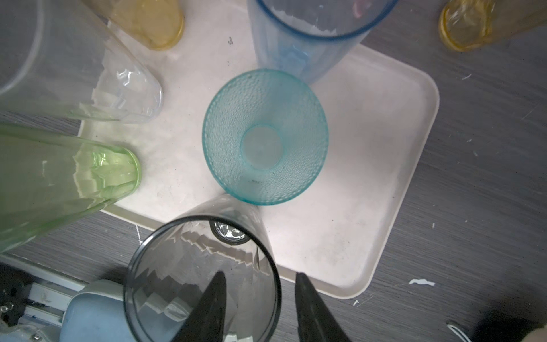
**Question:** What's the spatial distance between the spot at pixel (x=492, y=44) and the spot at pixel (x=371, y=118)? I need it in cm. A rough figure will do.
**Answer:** About 16 cm apart.

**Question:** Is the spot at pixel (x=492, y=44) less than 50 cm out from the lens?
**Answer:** yes

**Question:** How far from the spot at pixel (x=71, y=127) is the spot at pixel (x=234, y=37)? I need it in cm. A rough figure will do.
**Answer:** The distance is about 21 cm.

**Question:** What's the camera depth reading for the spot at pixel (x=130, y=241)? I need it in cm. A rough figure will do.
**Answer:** The camera is 24 cm from the spot at pixel (x=130, y=241).

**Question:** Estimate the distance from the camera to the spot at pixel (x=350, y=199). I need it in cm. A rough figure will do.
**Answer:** Its depth is about 24 cm.

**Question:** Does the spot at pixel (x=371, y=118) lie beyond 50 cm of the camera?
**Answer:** no

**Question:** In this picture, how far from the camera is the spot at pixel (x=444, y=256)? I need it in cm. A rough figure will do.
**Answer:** The camera is 25 cm from the spot at pixel (x=444, y=256).

